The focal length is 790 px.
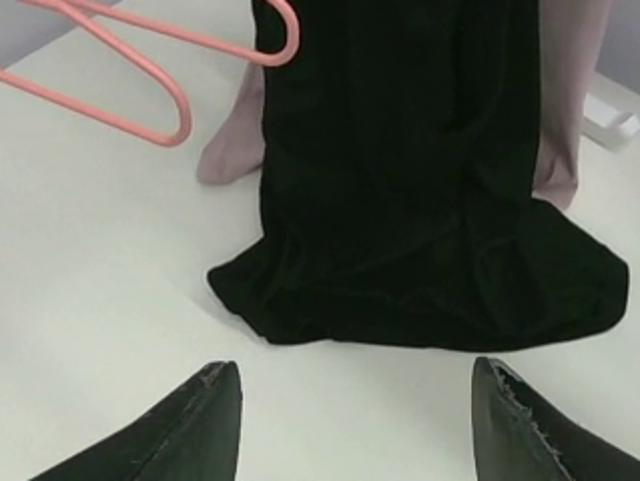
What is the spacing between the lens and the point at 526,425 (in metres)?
0.105

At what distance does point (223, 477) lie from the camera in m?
0.128

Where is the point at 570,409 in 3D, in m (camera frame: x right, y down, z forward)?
(0.187, 0.126, 0.570)

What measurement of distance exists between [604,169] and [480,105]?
21.4 cm

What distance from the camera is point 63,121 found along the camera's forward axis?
760 mm

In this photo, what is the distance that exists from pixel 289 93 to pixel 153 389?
25.9 cm

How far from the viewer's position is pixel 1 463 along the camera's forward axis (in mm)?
557

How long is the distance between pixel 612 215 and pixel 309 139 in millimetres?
273

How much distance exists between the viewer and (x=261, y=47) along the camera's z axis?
1.966 ft

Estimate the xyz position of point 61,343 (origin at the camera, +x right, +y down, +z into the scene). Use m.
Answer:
(-0.201, 0.081, 0.614)

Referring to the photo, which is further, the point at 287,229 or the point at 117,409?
the point at 287,229

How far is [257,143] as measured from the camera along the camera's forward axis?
70.7 cm

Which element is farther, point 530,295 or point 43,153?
point 43,153

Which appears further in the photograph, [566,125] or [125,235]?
[125,235]

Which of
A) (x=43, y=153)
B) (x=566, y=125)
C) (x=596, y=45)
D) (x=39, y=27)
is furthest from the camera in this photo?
(x=39, y=27)

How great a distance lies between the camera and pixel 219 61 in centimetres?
80.8

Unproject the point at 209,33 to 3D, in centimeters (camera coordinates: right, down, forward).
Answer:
(-11.5, -21.6, 83.4)

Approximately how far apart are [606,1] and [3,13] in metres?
0.563

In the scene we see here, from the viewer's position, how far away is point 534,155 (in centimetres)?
60.9

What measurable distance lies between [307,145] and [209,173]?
0.097 m

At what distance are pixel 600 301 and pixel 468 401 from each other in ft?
0.452

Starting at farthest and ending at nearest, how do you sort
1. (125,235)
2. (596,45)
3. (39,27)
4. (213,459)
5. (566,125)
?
(39,27)
(125,235)
(566,125)
(596,45)
(213,459)

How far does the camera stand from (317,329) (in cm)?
60.8
